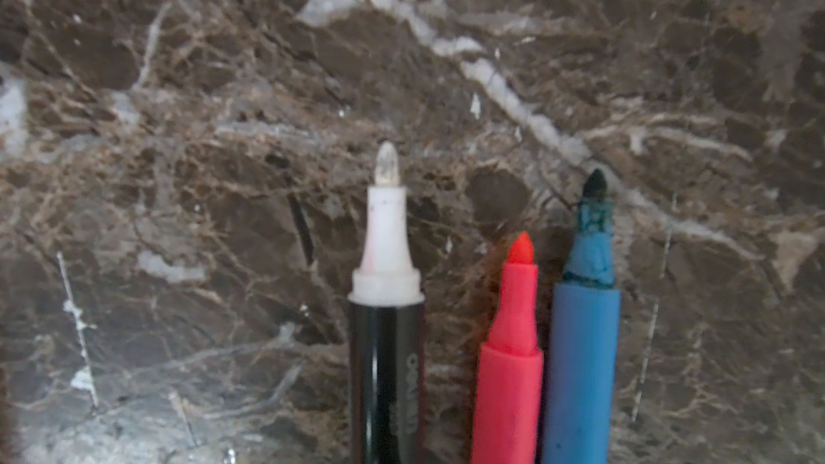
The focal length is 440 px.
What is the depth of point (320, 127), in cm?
10.5
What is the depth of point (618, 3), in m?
0.109
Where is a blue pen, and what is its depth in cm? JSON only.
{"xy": [576, 449], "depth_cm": 10.4}
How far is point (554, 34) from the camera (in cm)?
10.8
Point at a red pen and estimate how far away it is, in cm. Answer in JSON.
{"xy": [504, 414], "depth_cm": 10.1}
